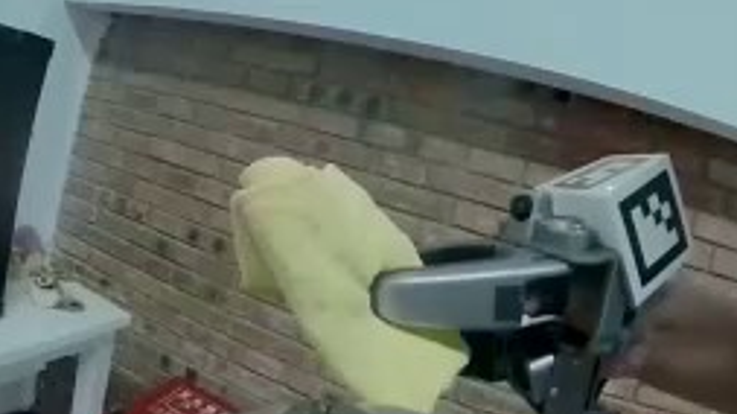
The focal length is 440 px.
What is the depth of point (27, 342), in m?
0.638
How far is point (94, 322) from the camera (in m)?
0.797
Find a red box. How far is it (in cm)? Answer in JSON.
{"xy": [182, 403], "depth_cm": 96.0}
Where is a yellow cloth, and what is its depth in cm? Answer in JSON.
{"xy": [316, 237], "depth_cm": 20.2}
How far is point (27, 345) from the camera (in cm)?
63.3
